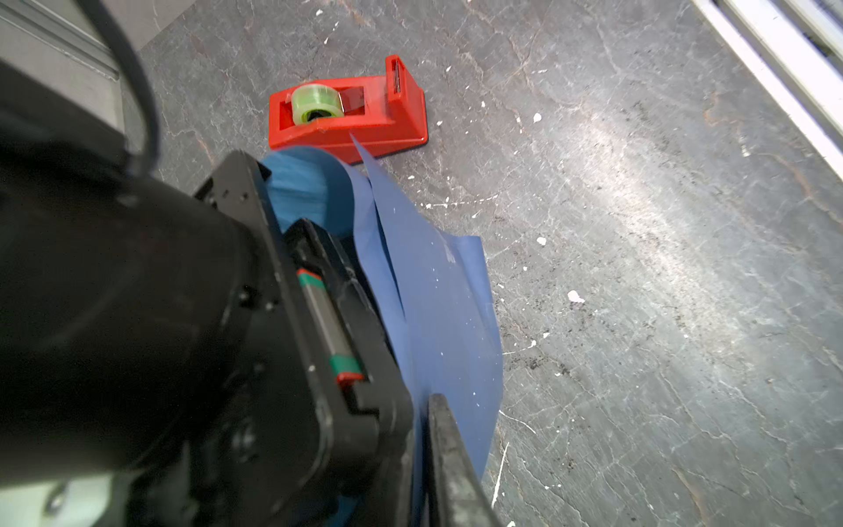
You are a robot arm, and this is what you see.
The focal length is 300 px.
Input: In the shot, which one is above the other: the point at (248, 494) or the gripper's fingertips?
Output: the gripper's fingertips
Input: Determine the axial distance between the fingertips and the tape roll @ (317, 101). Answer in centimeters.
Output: 24.0
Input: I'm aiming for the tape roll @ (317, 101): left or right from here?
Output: left
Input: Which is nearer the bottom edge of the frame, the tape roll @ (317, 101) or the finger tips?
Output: the finger tips
